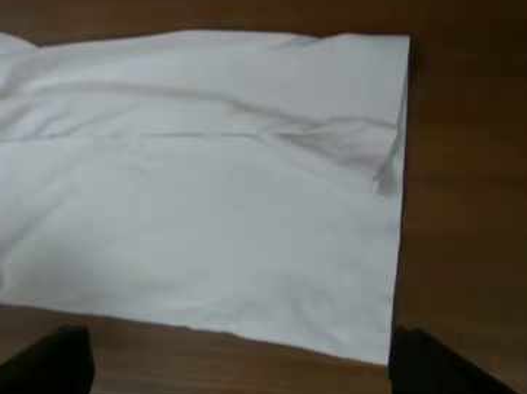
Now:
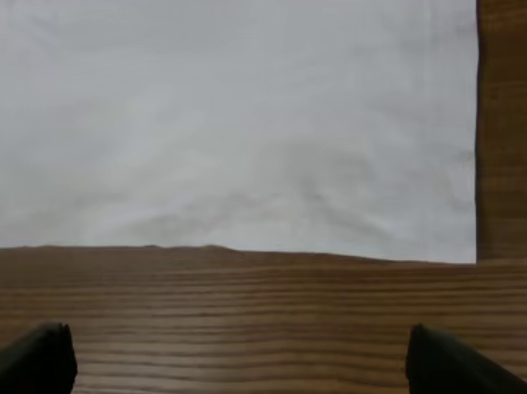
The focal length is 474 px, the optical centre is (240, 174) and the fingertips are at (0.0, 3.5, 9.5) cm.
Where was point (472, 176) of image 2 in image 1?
[390, 311]
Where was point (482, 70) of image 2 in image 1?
[401, 252]
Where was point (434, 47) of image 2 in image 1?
[375, 235]
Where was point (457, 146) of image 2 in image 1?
[383, 293]
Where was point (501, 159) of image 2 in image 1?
[406, 305]
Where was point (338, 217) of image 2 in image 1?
[308, 325]
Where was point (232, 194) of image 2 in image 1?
[241, 300]
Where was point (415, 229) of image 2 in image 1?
[354, 339]
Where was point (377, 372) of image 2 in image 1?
out of view
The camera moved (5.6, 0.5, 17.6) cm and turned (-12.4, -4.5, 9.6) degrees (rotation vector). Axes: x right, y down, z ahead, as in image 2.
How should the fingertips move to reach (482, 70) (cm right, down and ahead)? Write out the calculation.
Same point in image 1: (401, 252)
Lens distortion: too large to triangulate
Estimated depth ~ 24.1 cm
Right of the camera = (x - centre x) * depth / focal length = (482 - 240) * 24.1 / 474 = 12.3 cm
Down from the camera = (y - centre y) * depth / focal length = (70 - 174) * 24.1 / 474 = -5.3 cm
From the fingertips = (right, down, depth) - fingertips = (12.3, -5.3, 24.1) - (0.0, 3.5, 9.5) = (12.3, -8.8, 14.6) cm
Is that point where the fingertips would close? no
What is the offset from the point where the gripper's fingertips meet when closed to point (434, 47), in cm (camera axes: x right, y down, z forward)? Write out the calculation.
Same point in image 1: (375, 235)
Lens distortion: too large to triangulate
Estimated depth ~ 24.6 cm
Right of the camera = (x - centre x) * depth / focal length = (434 - 240) * 24.6 / 474 = 10.1 cm
Down from the camera = (y - centre y) * depth / focal length = (47 - 174) * 24.6 / 474 = -6.6 cm
From the fingertips = (right, down, depth) - fingertips = (10.1, -6.6, 24.6) - (0.0, 3.5, 9.5) = (10.1, -10.1, 15.1) cm
Is that point where the fingertips would close? no
